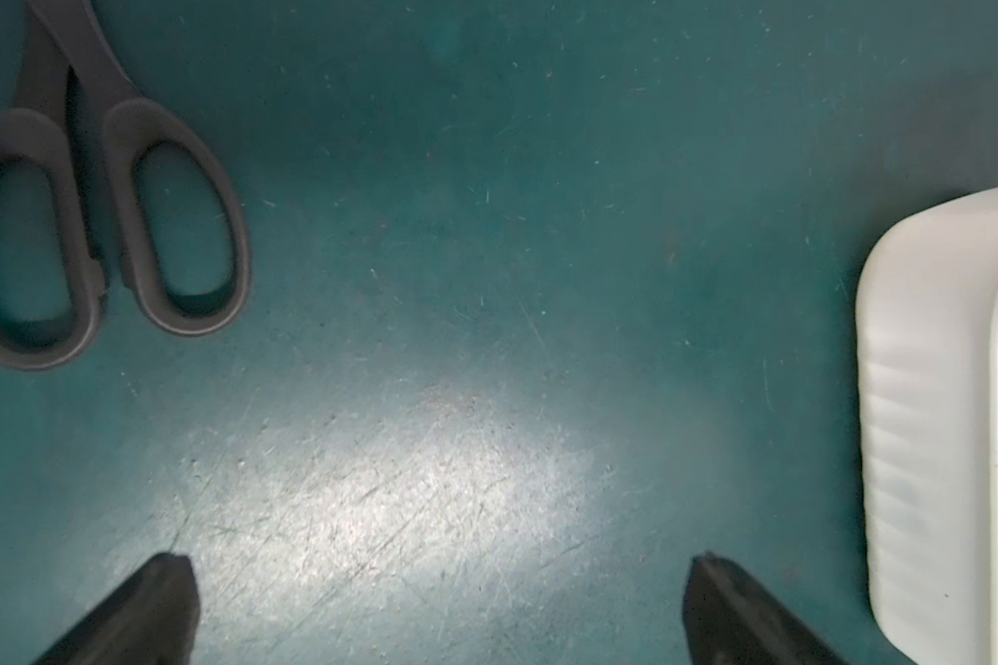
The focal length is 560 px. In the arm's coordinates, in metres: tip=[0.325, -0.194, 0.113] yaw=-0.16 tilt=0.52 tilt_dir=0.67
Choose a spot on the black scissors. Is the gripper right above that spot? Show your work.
Black scissors: at (25, 134)
Going straight down, the gripper lands at: (335, 404)
Offset right in the image ≈ -0.080 m
Offset up in the image ≈ 0.079 m
Image right, in the arm's axes = (cos(yaw), sin(yaw)) = (cos(-0.16), sin(-0.16)) = (0.987, -0.159)
Image up, in the arm's axes = (-sin(yaw), cos(yaw)) = (0.159, 0.987)
Move = offset right × image right + offset up × image up = -0.080 × (0.987, -0.159) + 0.079 × (0.159, 0.987) = (-0.066, 0.091) m
New position = tip + move = (0.325, -0.194) + (-0.066, 0.091) = (0.259, -0.103) m
Length of the move = √((-0.066)² + 0.091²) = 0.112 m
Lined up (within 0.02 m)? 0.112 ≥ 0.02, so no
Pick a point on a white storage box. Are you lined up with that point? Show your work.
White storage box: at (944, 273)
Going straight down, the gripper lands at: (335, 404)
Offset right in the image ≈ 0.245 m
Offset up in the image ≈ 0.036 m
Image right, in the arm's axes = (cos(yaw), sin(yaw)) = (cos(-0.16), sin(-0.16)) = (0.987, -0.159)
Image up, in the arm's axes = (-sin(yaw), cos(yaw)) = (0.159, 0.987)
Move = offset right × image right + offset up × image up = 0.245 × (0.987, -0.159) + 0.036 × (0.159, 0.987) = (0.248, -0.003) m
New position = tip + move = (0.325, -0.194) + (0.248, -0.003) = (0.573, -0.197) m
Length of the move = √(0.248² + (-0.003)²) = 0.248 m
Lined up (within 0.02 m)? 0.248 ≥ 0.02, so no
